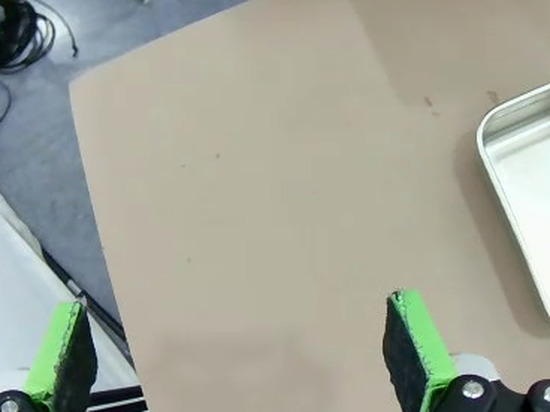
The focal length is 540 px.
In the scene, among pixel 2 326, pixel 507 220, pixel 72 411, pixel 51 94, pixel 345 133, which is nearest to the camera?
pixel 72 411

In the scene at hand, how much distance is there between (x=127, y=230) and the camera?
479 millimetres

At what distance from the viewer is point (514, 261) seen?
407 mm

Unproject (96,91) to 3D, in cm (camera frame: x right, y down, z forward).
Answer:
(-18.1, -11.4, 52.0)

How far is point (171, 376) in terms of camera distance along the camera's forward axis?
443 mm

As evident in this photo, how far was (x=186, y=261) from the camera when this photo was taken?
46.2 cm

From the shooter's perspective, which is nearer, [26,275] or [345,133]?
[345,133]

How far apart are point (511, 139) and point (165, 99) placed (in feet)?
1.04

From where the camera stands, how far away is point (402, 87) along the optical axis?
45.5cm

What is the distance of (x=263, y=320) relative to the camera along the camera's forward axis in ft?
1.44

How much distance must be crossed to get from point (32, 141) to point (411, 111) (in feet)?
4.82

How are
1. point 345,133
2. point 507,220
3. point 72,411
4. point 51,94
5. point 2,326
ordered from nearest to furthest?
point 72,411 → point 507,220 → point 345,133 → point 2,326 → point 51,94

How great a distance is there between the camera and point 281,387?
423mm

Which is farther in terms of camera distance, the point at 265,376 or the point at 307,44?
the point at 307,44

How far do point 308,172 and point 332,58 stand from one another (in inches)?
4.25

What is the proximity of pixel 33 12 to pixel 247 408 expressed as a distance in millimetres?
1730

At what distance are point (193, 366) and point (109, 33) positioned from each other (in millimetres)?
1476

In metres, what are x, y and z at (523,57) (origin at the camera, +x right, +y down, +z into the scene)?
(0.223, -0.129, 0.437)

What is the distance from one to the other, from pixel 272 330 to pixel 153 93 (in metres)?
0.25

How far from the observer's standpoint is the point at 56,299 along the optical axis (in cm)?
137.7

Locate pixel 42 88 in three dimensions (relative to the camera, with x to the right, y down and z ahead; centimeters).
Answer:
(-76.9, -38.1, 165.3)

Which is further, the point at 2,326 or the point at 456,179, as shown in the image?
the point at 2,326

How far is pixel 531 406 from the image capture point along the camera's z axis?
93 mm
